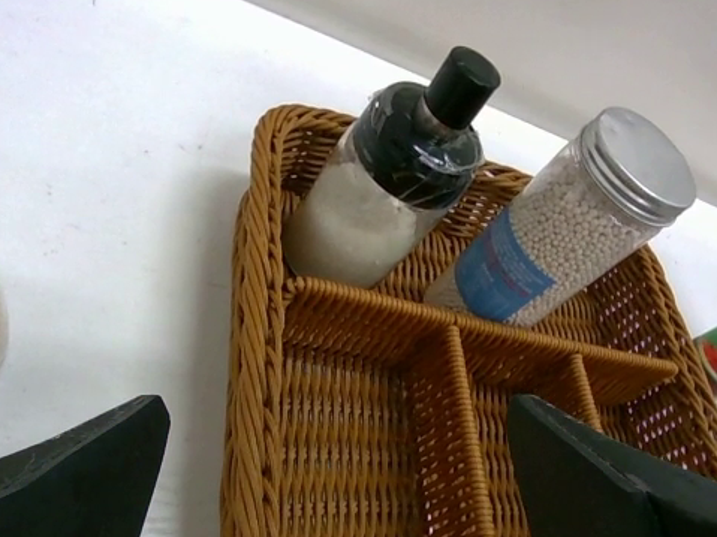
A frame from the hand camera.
forward reach from the gripper tips to the blue-labelled jar at (560, 225)	5.2 inches.
can see the black-capped bottle	Yes.
wicker tray (x, y)	(240, 428)
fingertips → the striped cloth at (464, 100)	Can't see any striped cloth.
